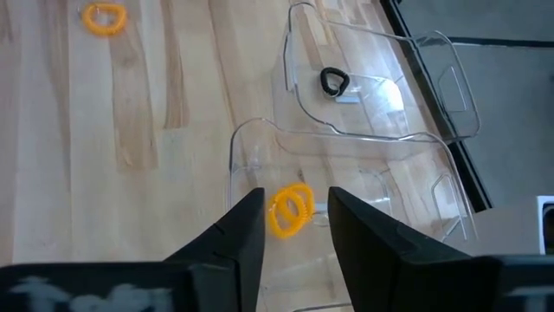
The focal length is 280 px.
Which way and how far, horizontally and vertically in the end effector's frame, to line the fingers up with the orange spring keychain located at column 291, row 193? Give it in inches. 0.3 inches to the right; 4.3 inches down
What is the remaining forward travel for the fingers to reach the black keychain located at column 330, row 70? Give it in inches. 14.4 inches
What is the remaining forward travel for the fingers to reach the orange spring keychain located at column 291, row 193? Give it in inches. 8.1 inches
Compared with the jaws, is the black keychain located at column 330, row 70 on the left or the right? right
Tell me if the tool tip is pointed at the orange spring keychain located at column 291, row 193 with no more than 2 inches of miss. no
